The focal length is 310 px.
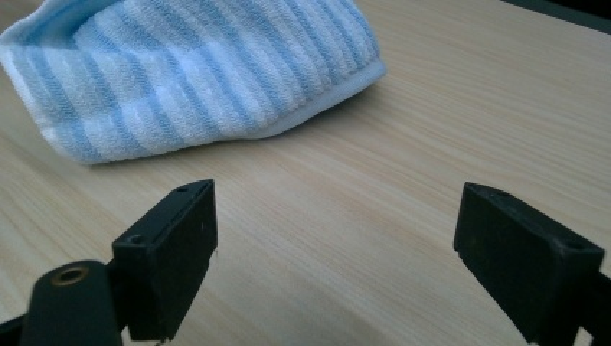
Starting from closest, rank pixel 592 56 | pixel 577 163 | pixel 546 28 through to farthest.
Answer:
pixel 577 163 < pixel 592 56 < pixel 546 28

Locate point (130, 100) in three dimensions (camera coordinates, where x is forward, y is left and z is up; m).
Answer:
(0.158, 0.088, 0.037)

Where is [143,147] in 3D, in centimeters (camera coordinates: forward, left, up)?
(16.1, 8.3, 1.4)

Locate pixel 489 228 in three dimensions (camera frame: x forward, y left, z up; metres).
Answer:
(0.083, -0.049, -0.014)

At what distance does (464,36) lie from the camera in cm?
32.1

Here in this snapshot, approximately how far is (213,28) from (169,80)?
0.036 metres

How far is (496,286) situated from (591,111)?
268 mm

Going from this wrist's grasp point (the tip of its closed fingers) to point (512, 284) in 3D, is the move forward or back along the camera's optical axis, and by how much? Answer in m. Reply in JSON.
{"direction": "back", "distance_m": 0.037}

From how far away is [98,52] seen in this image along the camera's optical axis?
0.520 ft

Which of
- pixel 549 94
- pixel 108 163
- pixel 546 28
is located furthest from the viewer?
pixel 546 28

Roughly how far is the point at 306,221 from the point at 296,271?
0.027 m

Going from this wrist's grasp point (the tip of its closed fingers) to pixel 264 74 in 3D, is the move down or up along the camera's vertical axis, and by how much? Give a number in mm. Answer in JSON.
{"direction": "up", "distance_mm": 62}

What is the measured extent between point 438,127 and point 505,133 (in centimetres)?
5.1

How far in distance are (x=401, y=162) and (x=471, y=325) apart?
9.4 cm

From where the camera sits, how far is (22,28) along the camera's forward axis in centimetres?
15.0

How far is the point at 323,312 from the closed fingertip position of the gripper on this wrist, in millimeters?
53

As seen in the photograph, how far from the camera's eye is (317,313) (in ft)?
0.427

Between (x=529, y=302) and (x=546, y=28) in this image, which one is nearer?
(x=529, y=302)

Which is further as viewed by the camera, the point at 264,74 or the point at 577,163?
the point at 577,163

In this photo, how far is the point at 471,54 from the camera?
298mm

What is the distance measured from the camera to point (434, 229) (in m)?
0.162

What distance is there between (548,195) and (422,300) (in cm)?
11.5

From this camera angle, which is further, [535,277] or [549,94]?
[549,94]

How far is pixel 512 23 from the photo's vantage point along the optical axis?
0.359 m

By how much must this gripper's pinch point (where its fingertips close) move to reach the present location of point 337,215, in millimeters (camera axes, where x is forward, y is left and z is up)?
(50, -8, -13)

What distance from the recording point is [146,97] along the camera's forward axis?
15.9 cm

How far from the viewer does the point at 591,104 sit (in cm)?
26.3
